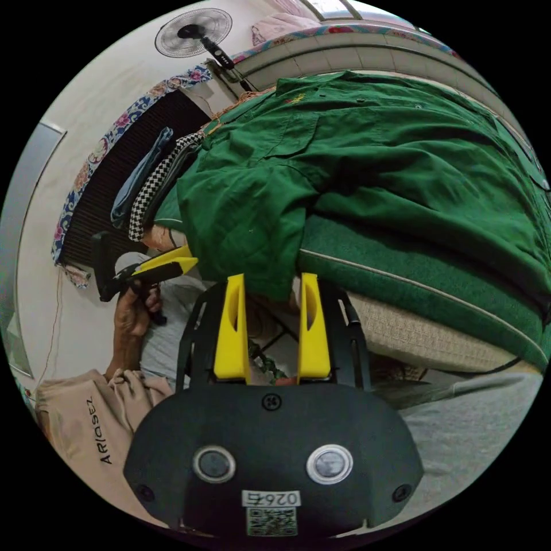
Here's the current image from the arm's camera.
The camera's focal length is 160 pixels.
Query: Can you tell how far the spot at pixel (365,257) is from the camera (mm)? Digits only.
Result: 134
Query: Can you tell how far the spot at pixel (276,414) is from the camera (mm)? Digits only.
Result: 41
Query: Can you tell how far the spot at pixel (260,150) is from the camera (mm)? Digits only.
Result: 235
Query: Can you tell how far the spot at pixel (337,364) is from the camera (mm)? Digits only.
Result: 62
